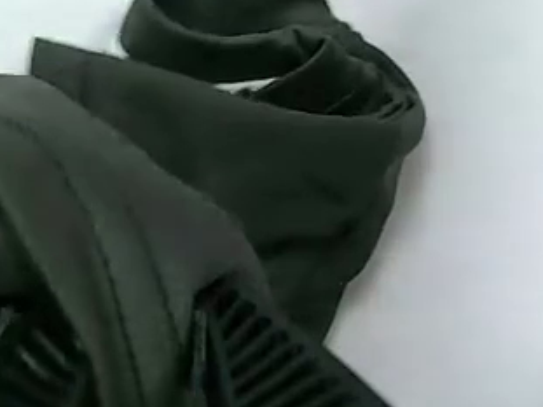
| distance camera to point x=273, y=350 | 4.2 inches |
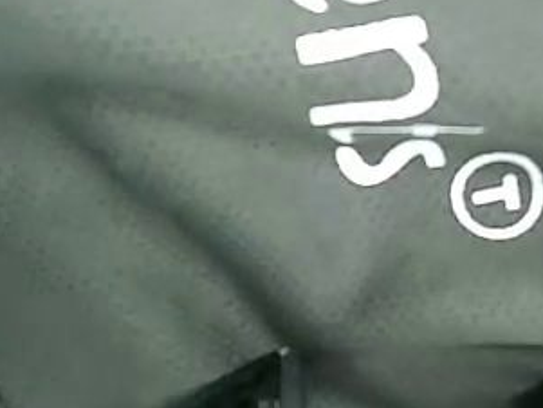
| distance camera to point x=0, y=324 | 4.9 inches |
